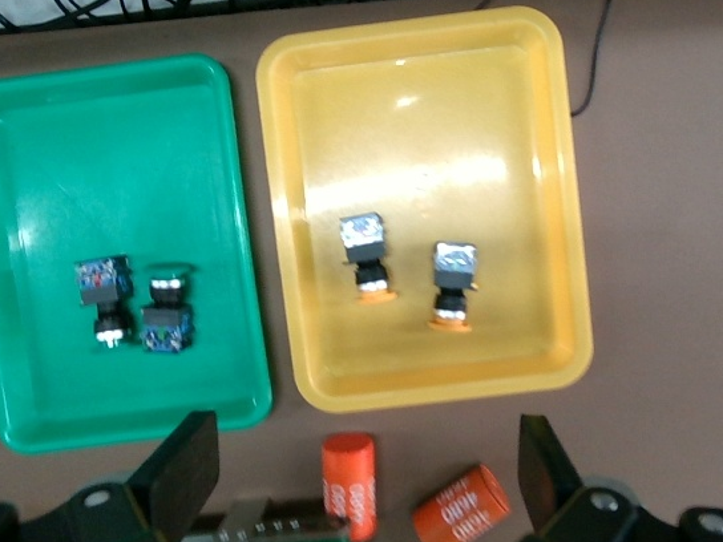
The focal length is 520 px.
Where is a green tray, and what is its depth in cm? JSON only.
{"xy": [113, 133], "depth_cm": 47.6}
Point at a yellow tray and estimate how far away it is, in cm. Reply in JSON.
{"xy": [417, 79], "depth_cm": 47.0}
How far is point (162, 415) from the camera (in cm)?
47.9
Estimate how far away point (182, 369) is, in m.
0.48
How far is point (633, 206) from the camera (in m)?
0.47
